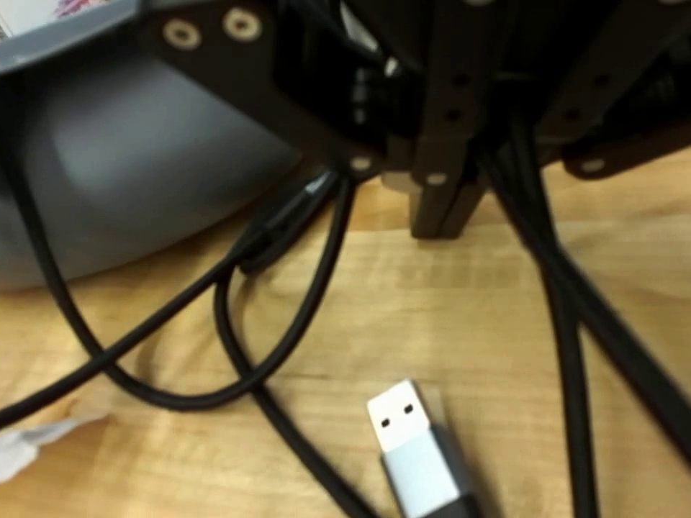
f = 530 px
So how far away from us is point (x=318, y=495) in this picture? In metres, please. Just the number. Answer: 0.152
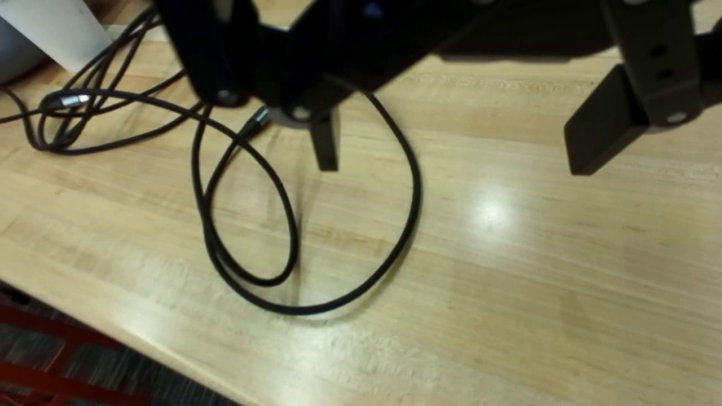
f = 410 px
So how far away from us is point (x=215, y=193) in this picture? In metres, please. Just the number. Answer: 0.283
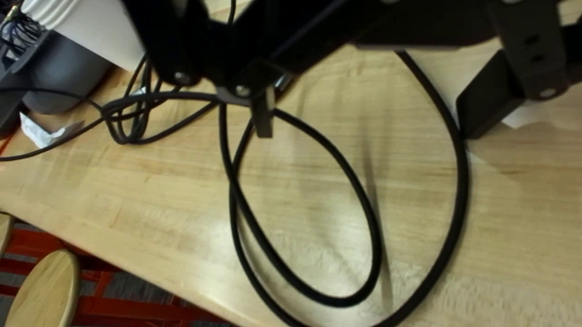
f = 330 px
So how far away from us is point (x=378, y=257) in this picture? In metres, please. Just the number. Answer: 0.163
